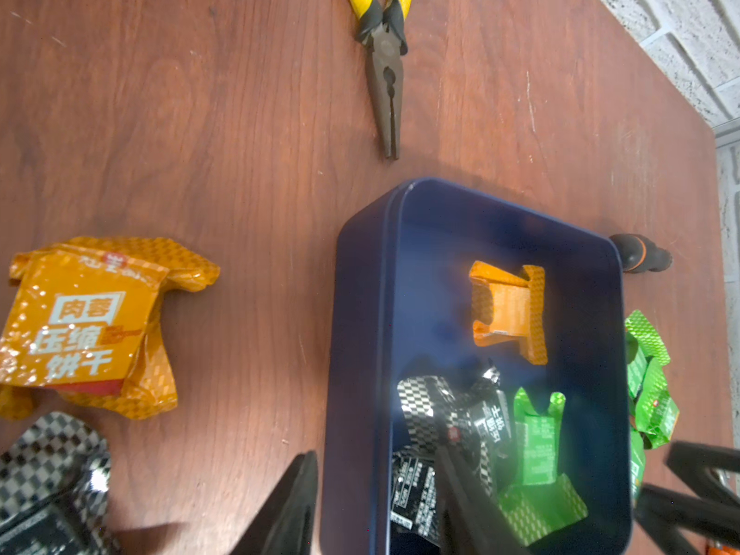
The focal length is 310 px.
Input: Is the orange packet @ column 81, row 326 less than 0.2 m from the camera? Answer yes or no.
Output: Yes.
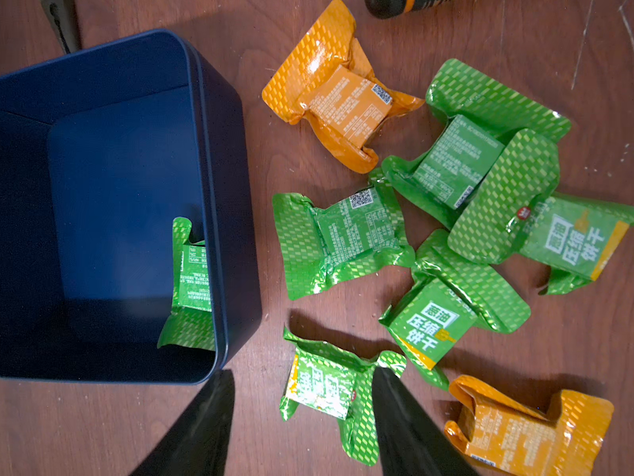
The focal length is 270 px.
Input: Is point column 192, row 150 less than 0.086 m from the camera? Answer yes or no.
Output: No.
